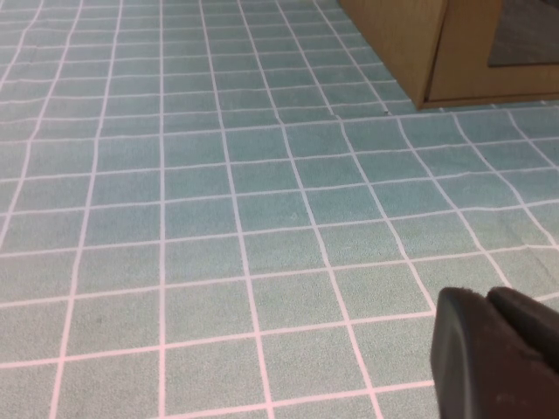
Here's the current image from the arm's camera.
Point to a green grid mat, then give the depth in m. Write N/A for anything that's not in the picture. (x=218, y=218), 0.342 m
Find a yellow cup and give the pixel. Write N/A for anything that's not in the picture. N/A
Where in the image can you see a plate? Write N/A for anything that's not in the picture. N/A
